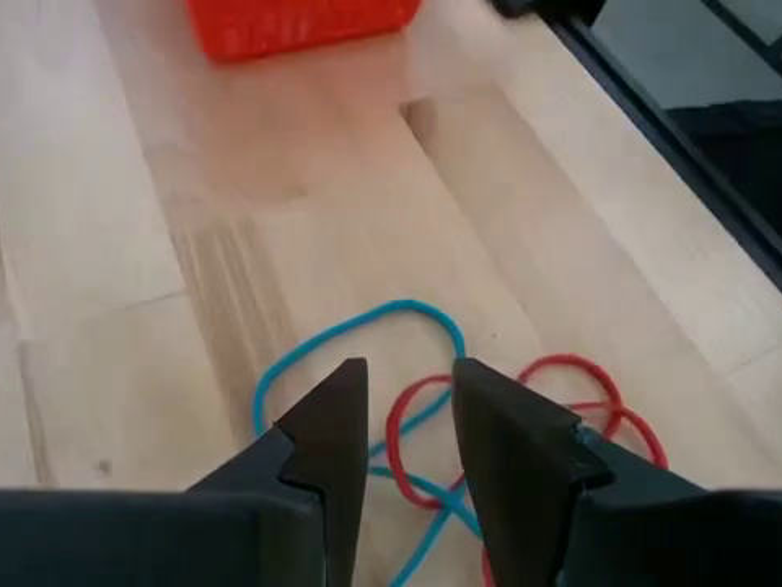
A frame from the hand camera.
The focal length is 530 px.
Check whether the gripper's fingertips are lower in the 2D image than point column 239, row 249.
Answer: yes
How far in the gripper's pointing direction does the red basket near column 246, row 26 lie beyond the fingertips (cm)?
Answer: 11.1
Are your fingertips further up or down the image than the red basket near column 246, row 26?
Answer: down
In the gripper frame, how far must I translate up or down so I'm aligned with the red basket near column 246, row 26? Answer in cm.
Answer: up by 8.2
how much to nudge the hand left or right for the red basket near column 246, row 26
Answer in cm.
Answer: left by 5.2
